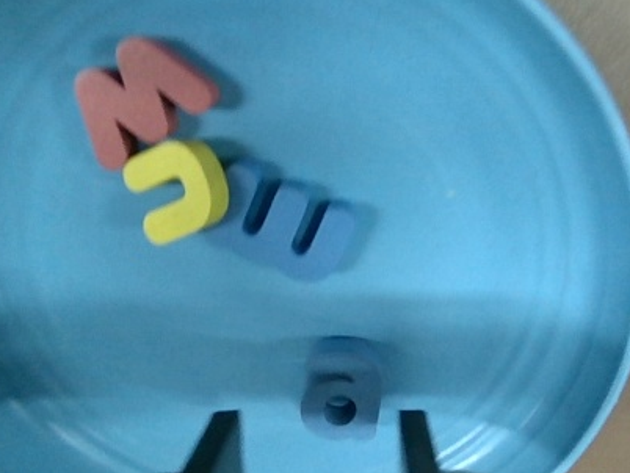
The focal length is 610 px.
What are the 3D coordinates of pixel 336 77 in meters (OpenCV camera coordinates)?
(0.005, -0.039, 0.149)

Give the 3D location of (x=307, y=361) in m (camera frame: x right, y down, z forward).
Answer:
(-0.002, 0.037, 0.181)

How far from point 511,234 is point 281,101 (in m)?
0.070

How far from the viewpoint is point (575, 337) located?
0.161 m

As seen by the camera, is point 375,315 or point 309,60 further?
point 375,315

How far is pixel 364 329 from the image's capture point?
178 mm

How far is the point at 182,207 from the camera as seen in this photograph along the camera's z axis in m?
0.157

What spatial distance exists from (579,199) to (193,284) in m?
0.107

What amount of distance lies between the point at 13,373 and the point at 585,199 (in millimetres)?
170

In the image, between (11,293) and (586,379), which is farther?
(11,293)

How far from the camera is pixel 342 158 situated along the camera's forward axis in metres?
0.158

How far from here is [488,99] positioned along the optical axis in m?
0.140

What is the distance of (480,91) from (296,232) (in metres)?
0.060

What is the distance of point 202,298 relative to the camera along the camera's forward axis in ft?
0.587

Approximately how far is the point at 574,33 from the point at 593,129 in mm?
28

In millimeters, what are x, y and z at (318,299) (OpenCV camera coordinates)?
(1, 18, 175)

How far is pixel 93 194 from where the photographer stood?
16.9 centimetres

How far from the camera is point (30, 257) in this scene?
0.178m

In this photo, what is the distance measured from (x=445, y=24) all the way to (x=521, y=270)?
70mm

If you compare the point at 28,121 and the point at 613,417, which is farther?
the point at 613,417

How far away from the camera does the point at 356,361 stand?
0.176 metres
